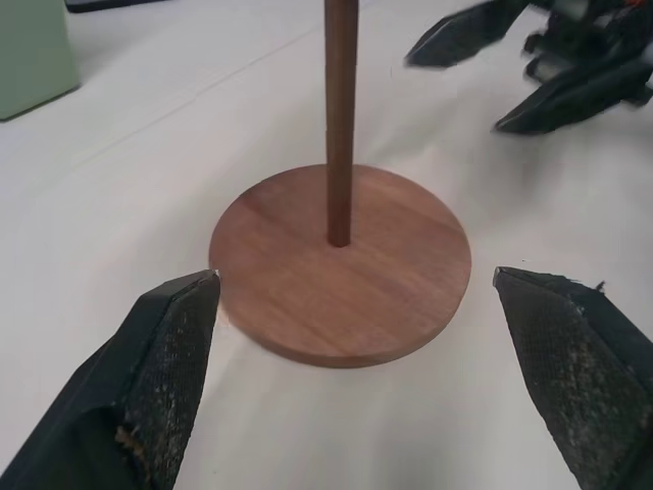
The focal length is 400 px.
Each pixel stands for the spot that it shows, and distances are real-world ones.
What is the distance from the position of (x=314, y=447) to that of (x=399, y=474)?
0.108 feet

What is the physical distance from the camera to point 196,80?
1.236 ft

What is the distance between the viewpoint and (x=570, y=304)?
0.236ft

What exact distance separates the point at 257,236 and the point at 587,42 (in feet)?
0.65

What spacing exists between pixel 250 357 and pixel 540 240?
0.565 feet

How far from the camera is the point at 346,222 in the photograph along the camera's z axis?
0.21 meters

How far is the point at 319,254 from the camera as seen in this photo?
212 mm

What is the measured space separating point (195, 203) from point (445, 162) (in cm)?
16.9

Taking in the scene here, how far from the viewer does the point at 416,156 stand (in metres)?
0.28

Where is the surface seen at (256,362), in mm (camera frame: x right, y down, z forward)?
(-31, 52, 180)

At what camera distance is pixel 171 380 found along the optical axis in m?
0.07

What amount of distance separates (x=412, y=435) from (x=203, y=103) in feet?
1.01

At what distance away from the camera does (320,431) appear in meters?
0.16

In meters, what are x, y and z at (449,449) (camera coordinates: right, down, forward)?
(0.046, 0.077, 0.150)

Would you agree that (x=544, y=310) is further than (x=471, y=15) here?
No

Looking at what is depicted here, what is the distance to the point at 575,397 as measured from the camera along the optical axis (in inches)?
2.77

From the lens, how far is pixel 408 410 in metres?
0.16

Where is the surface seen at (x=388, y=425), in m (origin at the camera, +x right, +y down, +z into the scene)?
(0.025, 0.071, 0.160)

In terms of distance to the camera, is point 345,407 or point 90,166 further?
point 90,166

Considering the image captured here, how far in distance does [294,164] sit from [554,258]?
171 millimetres

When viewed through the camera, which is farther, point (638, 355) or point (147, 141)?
point (147, 141)

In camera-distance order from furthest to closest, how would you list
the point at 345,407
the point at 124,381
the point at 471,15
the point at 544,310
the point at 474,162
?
the point at 474,162 → the point at 471,15 → the point at 345,407 → the point at 544,310 → the point at 124,381

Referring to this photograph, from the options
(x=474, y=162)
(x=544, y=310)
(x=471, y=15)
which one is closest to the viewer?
(x=544, y=310)
